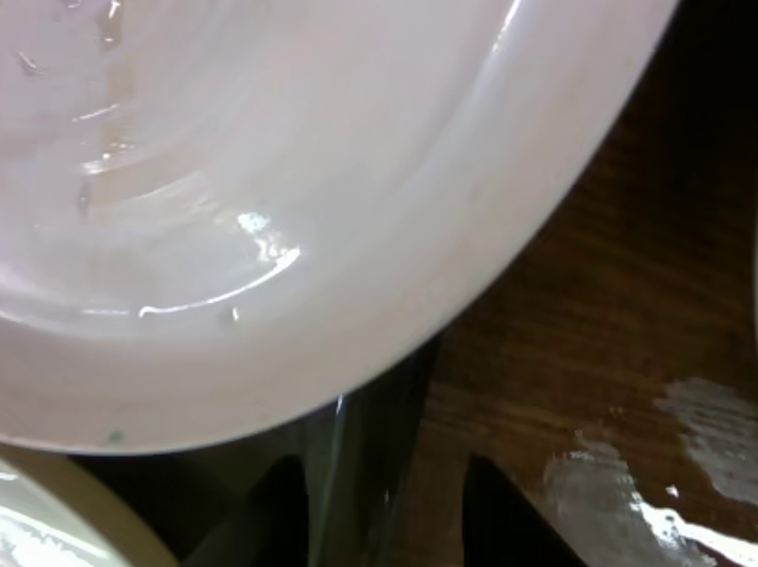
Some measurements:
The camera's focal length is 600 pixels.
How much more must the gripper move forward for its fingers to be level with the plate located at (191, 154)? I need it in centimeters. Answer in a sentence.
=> Measured along the approach axis, the fingertips are short of the plate located at (191, 154) by 2.6 centimeters.
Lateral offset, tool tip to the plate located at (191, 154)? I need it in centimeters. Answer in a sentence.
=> Taken left-right from the claw, the plate located at (191, 154) is located 3.2 centimeters left.
